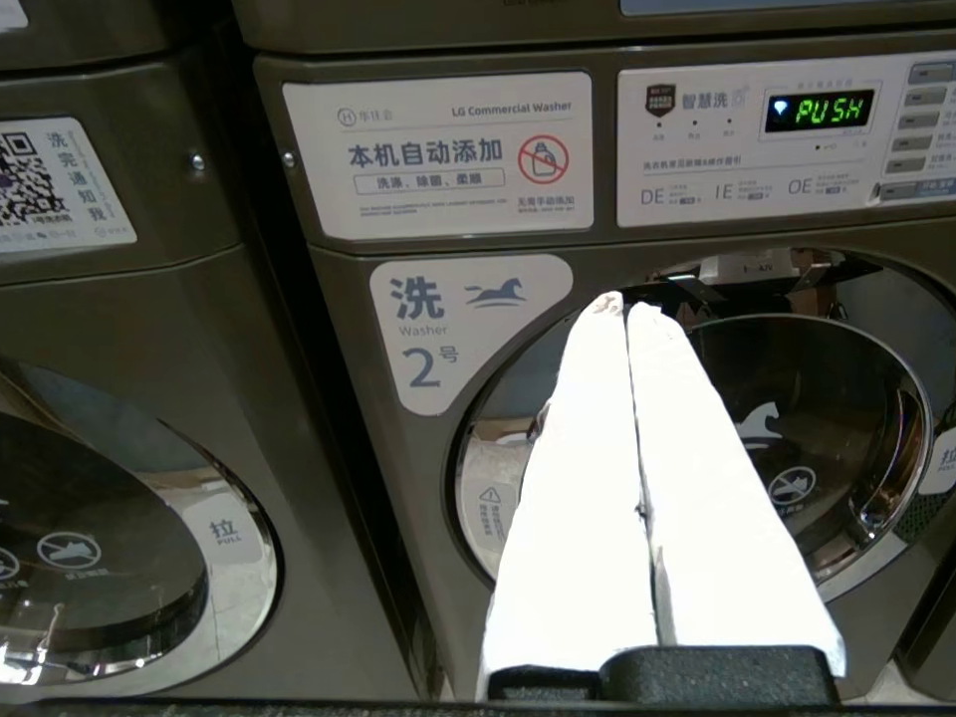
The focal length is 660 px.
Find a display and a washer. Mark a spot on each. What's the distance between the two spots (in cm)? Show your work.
Display: at (819, 111), depth ≈ 41.3 cm
Washer: at (522, 180), depth ≈ 42.7 cm
Offset across the image ≈ 19.3 cm
Depth offset = 42.7 - 41.3 = 1.4 cm
Distance = √(offset across the image² + depth offset²) = √(19.3² + 1.4²) = 19.4 cm
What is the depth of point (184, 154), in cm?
42.8
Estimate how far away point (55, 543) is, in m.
0.62
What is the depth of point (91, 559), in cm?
64.0
